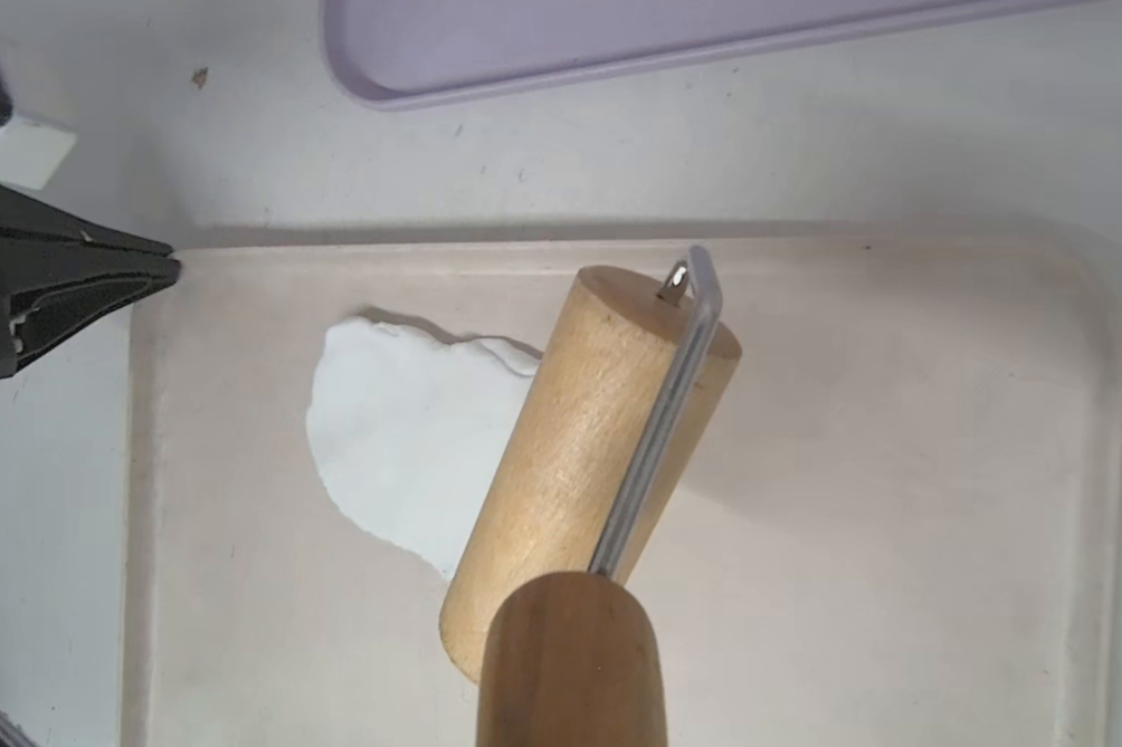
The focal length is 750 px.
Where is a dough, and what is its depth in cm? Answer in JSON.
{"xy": [417, 401], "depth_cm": 29.9}
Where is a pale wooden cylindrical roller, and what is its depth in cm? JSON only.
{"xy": [618, 332], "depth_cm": 14.9}
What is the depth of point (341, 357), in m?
0.313
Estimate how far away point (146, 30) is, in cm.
35.9
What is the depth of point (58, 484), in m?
0.382
